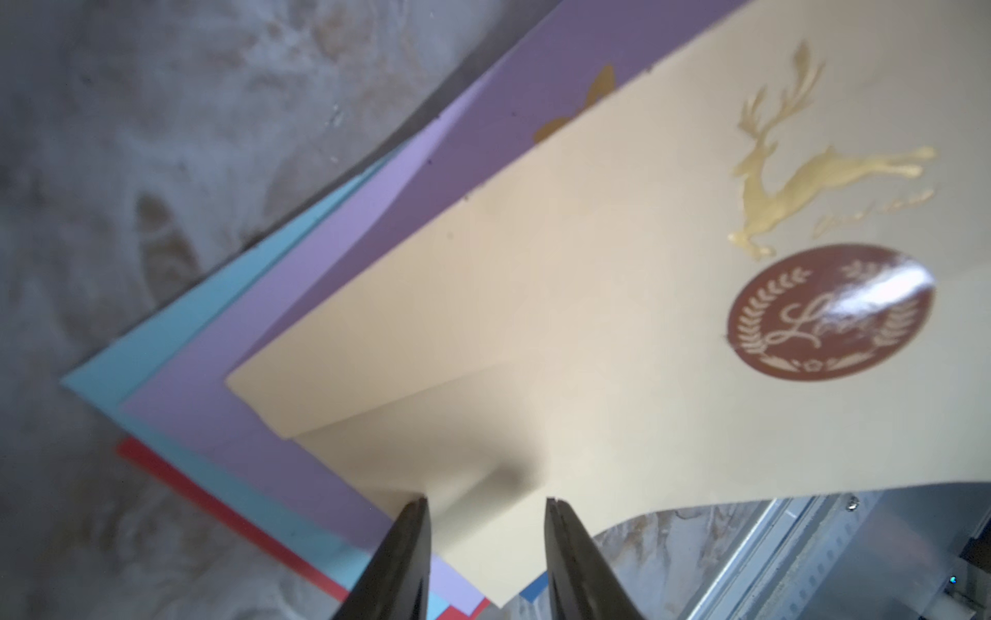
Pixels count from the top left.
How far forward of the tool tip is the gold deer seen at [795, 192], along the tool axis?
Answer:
The gold deer seen at [795, 192]: 1.0 centimetres.
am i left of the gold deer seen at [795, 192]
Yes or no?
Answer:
yes
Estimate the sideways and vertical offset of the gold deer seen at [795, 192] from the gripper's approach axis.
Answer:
Move the gripper 6.1 centimetres right and 7.8 centimetres up.
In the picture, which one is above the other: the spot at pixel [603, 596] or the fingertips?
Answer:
The fingertips appear above the spot at pixel [603, 596] in the picture.
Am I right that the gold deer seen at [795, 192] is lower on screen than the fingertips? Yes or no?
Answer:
No.
